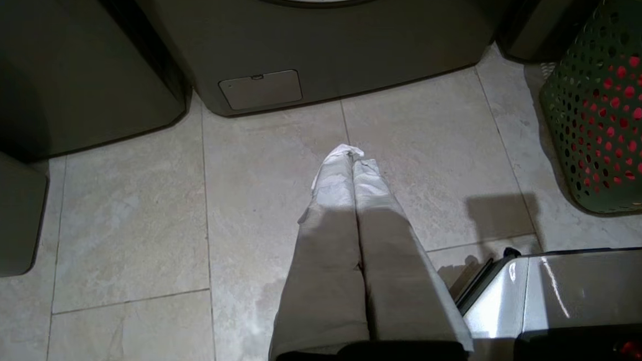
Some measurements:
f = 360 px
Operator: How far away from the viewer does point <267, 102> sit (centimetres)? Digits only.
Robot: 80.1
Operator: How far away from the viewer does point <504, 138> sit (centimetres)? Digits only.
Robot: 80.2
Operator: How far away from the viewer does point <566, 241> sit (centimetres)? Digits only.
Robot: 71.9
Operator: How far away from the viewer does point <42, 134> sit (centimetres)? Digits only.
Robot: 74.6
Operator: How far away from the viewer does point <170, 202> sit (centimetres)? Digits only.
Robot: 78.6
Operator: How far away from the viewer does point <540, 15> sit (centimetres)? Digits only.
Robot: 73.3
